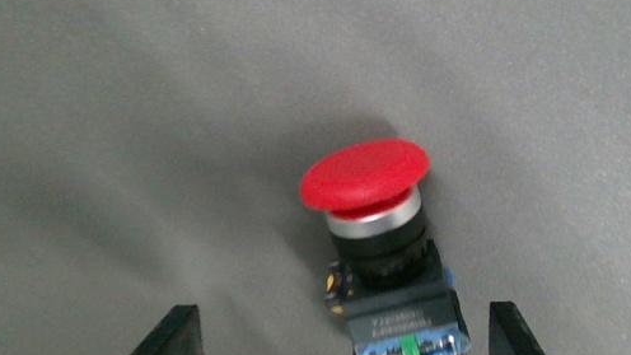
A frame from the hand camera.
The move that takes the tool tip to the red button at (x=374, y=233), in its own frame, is 0.9 centimetres to the right, 4.1 centimetres up and 2.2 centimetres back.
